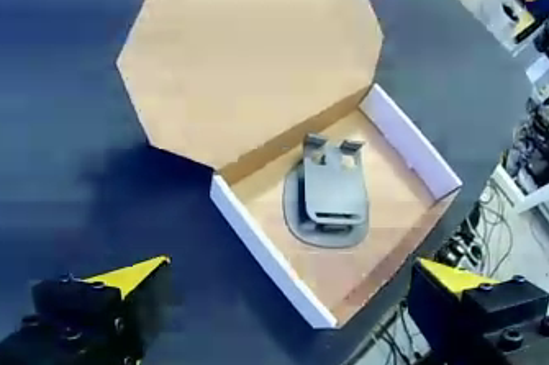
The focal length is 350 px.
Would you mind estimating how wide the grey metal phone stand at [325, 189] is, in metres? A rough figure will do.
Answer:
0.07m
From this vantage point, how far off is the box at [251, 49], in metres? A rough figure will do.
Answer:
0.27m
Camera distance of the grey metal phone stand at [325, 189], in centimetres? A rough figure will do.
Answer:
29cm
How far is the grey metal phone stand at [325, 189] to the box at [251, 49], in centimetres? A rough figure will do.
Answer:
13cm
